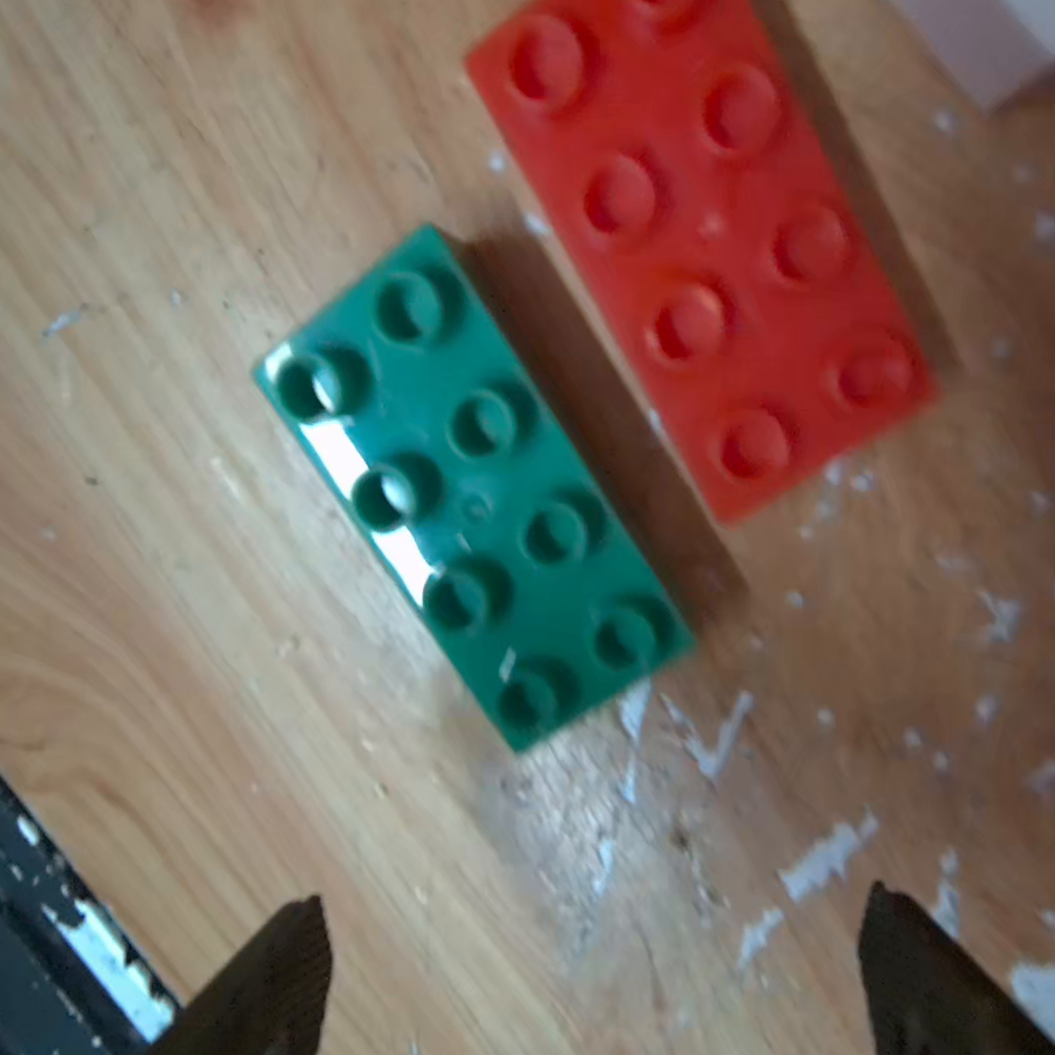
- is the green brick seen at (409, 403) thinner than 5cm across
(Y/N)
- Y.
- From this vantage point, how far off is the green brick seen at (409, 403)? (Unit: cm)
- 9.5cm.
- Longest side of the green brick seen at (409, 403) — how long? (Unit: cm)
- 6.2cm.
